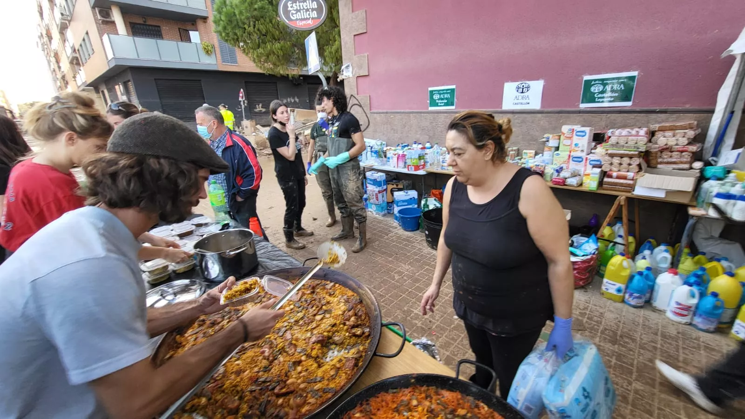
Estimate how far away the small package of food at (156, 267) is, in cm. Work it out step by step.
Opposite edges: (141, 270), (169, 262)
Real size ≈ 19.0 cm
Size in pixels = √((169 − 141)² + (270 − 262)²) = 29 px
Focal length ≈ 300 px
Depth = focal length × real size ÷ size in pixels = 300 × 19.0 ÷ 29 = 196.6 cm
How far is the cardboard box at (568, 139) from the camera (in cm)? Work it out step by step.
Opposite edges: (571, 125), (567, 151)
Real size ≈ 34.2 cm
Size in pixels = √((571 − 567)² + (151 − 125)²) = 26 px
Depth = focal length × real size ÷ size in pixels = 300 × 34.2 ÷ 26 = 394.6 cm
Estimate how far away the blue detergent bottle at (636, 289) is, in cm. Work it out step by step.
Opposite edges: (641, 271), (632, 307)
Real size ≈ 37.4 cm
Size in pixels = √((641 − 632)² + (307 − 271)²) = 37 px
Depth = focal length × real size ÷ size in pixels = 300 × 37.4 ÷ 37 = 303.2 cm
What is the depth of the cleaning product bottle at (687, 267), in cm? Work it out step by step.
Opposite edges: (682, 253), (693, 271)
Real size ≈ 20.9 cm
Size in pixels = √((693 − 682)² + (271 − 253)²) = 21 px
Depth = focal length × real size ÷ size in pixels = 300 × 20.9 ÷ 21 = 298.6 cm
